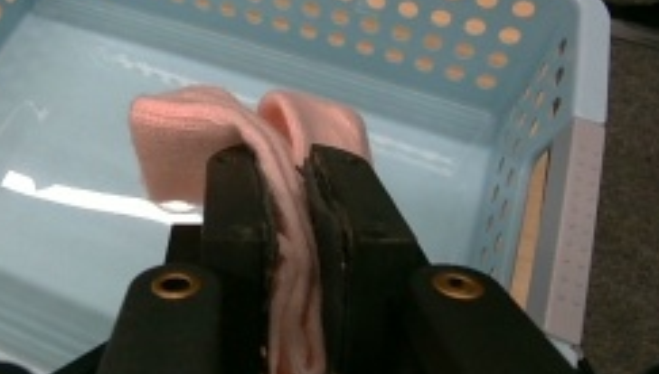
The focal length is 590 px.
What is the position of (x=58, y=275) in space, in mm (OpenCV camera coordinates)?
(-121, 40, 251)

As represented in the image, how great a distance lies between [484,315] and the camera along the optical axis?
0.071 m

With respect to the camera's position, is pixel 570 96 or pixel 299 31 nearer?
pixel 570 96

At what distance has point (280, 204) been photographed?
10.0 cm

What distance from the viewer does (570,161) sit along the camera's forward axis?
20.6 centimetres

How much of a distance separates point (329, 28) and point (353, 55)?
0.78 inches

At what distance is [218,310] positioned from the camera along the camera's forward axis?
6.9cm

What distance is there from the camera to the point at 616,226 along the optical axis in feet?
3.337

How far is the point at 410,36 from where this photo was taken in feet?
0.926

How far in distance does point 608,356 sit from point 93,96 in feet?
2.820

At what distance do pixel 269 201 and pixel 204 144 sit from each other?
0.033 meters

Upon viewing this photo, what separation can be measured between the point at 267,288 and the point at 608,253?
101.2 centimetres

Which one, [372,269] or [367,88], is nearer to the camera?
[372,269]

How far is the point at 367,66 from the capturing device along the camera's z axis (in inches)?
12.02

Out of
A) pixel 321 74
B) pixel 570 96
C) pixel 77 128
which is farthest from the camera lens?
pixel 321 74

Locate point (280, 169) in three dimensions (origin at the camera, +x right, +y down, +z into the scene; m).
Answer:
(-0.009, -0.003, 0.109)

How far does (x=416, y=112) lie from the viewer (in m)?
0.306

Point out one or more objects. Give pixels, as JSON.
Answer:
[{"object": "folded pink cloth", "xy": [202, 147]}]
